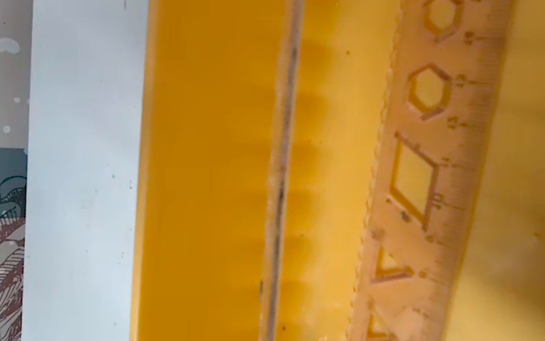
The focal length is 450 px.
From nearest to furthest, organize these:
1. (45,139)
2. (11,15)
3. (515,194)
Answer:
(515,194), (45,139), (11,15)

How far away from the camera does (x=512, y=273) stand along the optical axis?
111mm

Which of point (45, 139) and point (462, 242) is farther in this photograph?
point (45, 139)

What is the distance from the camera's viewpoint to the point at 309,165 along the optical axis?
152 millimetres

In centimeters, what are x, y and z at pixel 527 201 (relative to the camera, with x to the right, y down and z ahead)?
(5.9, 0.7, 10.8)

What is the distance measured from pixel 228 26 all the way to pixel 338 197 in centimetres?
6.4

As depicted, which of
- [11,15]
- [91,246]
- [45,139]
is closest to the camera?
[91,246]

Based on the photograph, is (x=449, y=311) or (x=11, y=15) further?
(x=11, y=15)

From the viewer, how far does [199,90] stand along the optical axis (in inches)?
4.59

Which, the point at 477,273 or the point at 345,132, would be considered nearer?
the point at 477,273

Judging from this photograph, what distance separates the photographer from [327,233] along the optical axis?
0.155 m

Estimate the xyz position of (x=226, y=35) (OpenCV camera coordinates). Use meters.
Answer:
(-0.012, -0.032, 0.117)

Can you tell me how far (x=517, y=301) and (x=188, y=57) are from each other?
0.097m

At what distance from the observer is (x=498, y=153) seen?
113mm

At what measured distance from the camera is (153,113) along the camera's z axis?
0.364 ft

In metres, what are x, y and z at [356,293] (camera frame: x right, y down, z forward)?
(0.027, 0.037, 0.146)

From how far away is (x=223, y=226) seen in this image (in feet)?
0.424

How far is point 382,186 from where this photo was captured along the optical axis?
0.139 m

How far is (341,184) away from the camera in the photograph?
150 millimetres

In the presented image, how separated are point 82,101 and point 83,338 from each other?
181 millimetres

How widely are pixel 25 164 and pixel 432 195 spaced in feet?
1.763

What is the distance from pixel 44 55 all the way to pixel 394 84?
397 mm

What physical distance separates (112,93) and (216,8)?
0.215 m
